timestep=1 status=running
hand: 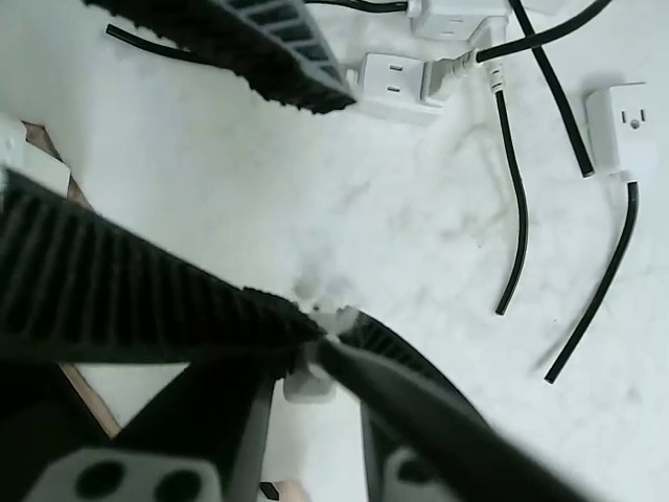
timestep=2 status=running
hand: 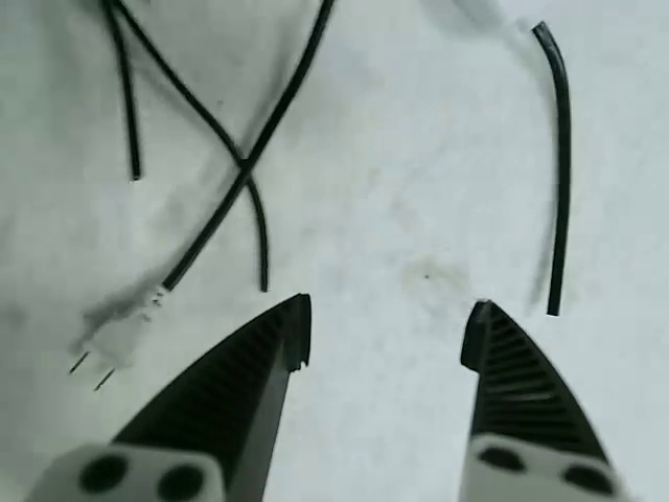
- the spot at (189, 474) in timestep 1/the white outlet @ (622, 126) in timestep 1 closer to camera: spot at (189, 474) in timestep 1
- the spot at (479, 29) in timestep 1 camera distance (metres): 0.279
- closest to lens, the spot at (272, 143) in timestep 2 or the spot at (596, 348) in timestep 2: spot at (272, 143) in timestep 2
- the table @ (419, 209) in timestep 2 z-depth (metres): 0.209
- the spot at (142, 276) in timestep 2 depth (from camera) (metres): 0.202
